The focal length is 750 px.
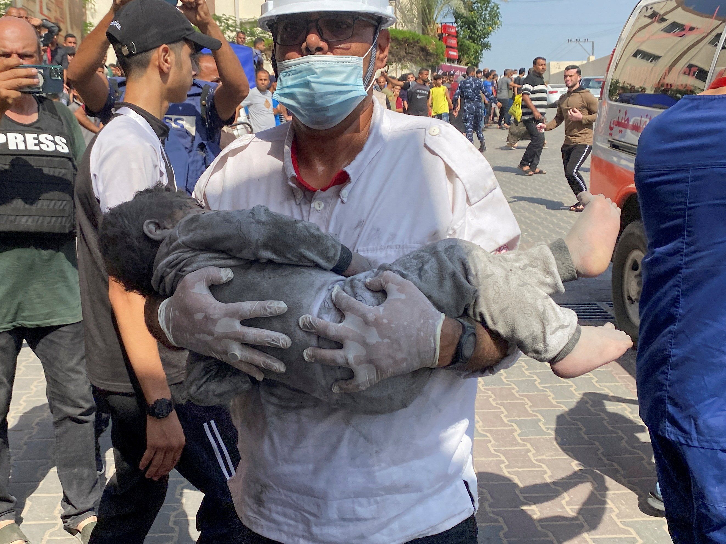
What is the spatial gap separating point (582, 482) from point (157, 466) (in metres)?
2.68

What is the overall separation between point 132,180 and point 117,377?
82 cm

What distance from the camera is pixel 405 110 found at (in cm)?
1933

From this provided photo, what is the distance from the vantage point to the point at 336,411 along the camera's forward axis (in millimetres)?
1666

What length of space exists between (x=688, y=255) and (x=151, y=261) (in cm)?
173

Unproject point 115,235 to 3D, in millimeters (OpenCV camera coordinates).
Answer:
(-588, -88, 1753)

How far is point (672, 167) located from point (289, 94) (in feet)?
4.54

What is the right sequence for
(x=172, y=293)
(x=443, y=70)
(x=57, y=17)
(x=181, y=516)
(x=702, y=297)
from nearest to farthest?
(x=172, y=293) < (x=702, y=297) < (x=181, y=516) < (x=57, y=17) < (x=443, y=70)

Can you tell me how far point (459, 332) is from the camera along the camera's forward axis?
58.4 inches

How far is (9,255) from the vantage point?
11.6ft

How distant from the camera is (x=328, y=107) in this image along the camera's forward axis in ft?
6.02

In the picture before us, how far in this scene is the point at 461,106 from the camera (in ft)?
67.3

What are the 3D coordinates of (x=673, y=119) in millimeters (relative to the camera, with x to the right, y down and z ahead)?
(1035, -511, 2568)

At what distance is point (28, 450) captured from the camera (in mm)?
4680

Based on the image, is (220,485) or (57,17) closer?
(220,485)

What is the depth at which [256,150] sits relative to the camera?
196cm

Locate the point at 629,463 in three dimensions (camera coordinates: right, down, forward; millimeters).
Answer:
(1574, 1137, 4545)

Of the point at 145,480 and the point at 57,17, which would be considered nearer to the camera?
the point at 145,480

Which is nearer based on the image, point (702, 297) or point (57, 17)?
point (702, 297)

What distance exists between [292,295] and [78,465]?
2.59 m

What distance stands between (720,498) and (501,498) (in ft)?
6.25

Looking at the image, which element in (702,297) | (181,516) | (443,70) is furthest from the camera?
(443,70)

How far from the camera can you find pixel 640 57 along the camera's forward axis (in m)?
6.30
